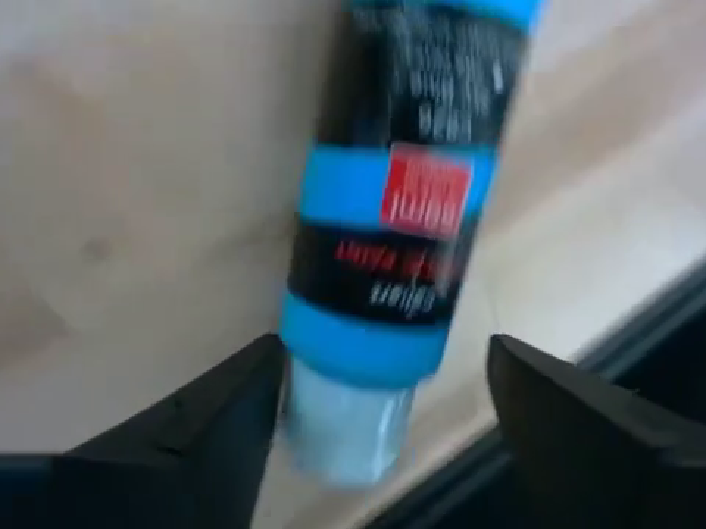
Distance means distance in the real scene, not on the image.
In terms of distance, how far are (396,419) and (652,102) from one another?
0.12 metres

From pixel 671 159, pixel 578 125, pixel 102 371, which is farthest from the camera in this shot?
pixel 671 159

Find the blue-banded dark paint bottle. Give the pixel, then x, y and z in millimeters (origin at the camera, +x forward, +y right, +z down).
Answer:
(402, 221), at (79, 8, -7)

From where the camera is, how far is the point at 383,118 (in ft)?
0.25

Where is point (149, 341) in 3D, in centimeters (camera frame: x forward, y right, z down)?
(9.6, -4.2, 1.6)

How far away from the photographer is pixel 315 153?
0.09 metres

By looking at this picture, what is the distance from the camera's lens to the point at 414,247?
0.08 meters

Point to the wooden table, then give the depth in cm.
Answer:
(46, 221), 8.1 cm

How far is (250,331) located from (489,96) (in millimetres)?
67

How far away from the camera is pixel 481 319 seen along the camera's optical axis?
0.445ft

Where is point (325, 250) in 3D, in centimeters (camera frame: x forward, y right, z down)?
(8.3, -0.5, -0.2)

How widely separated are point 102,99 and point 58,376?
0.05 m

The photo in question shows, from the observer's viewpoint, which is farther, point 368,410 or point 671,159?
point 671,159

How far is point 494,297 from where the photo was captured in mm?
135

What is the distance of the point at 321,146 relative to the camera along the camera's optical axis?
0.274 ft

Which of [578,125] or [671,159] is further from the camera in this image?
[671,159]

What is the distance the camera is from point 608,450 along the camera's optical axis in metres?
0.07

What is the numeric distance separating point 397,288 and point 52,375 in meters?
0.07

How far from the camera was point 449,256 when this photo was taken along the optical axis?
0.08 m
